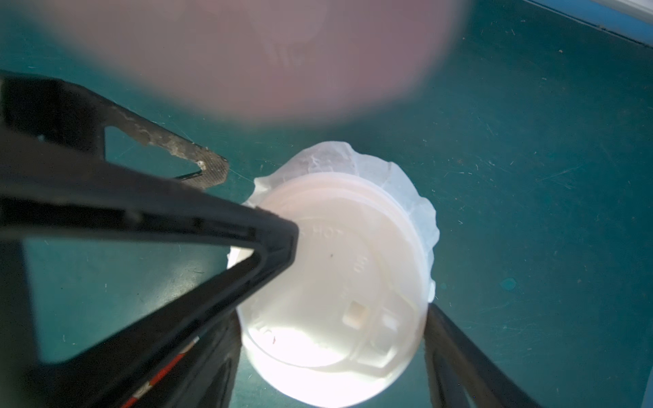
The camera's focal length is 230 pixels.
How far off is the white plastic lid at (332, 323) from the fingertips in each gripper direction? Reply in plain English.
0.2 cm to the right, 0.7 cm up and 0.4 cm back, gripper frame.
